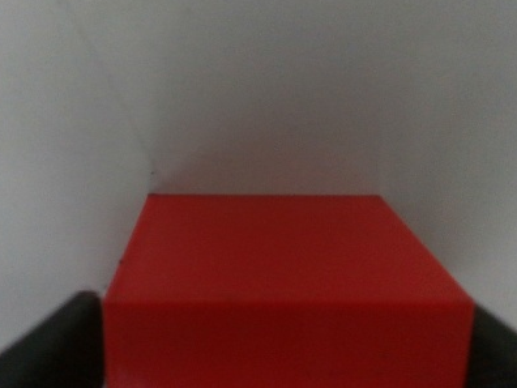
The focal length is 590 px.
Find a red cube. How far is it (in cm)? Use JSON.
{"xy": [289, 312], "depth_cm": 8.3}
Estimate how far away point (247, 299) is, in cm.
8.3
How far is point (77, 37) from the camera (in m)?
0.11
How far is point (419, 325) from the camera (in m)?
0.09
